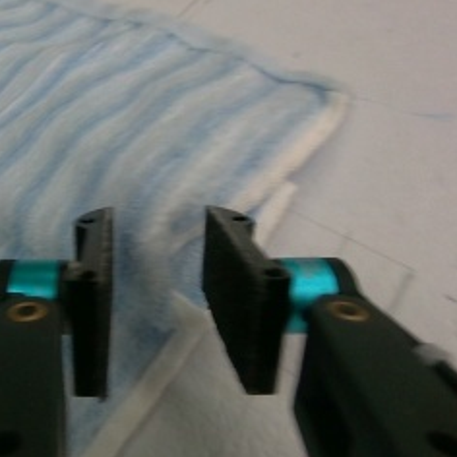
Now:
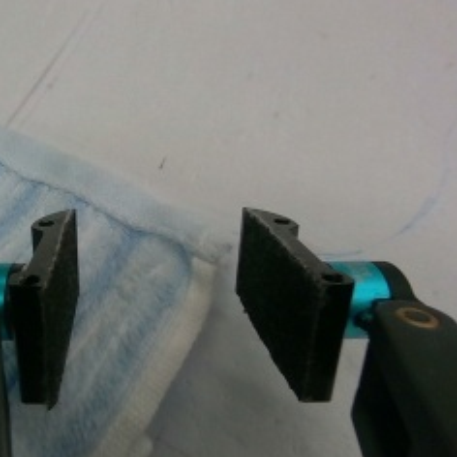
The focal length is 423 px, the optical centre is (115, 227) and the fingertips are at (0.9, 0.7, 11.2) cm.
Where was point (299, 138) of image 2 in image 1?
[406, 46]
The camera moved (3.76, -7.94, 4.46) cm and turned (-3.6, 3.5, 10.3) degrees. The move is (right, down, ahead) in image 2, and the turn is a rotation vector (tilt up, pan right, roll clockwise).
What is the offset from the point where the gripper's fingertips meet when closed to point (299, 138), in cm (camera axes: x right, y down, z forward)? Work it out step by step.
Match in image 1: (406, 46)
Lens distortion: small
Corrected for the turn = (406, 46) rotated by (3.6, -3.5, -10.3) degrees = (340, -26)
Parallax in y = -26 - 138 = -164 px
Pixels from centre = -26 - 227 = -253 px
Depth = (focal length * move down - pixels from centre * move ahead) / parallax = (423 * (-7.94) - (-253) * 4.46) / (-164) = (-3358.62 - (-1128.38)) / (-164) = -2230.24 / (-164) = 13.6 cm
Right of the camera = (x - centre x) * depth / focal length = (299 - 115) * 13.6 / 423 = 5.9 cm
Down from the camera = (y - centre y) * depth / focal length = (138 - 227) * 13.6 / 423 = -2.9 cm
From the fingertips = (right, down, depth) - fingertips = (5.9, -2.9, 13.6) - (0.9, 0.7, 11.2) = (5.0, -3.6, 2.4) cm
Between the fingers? no
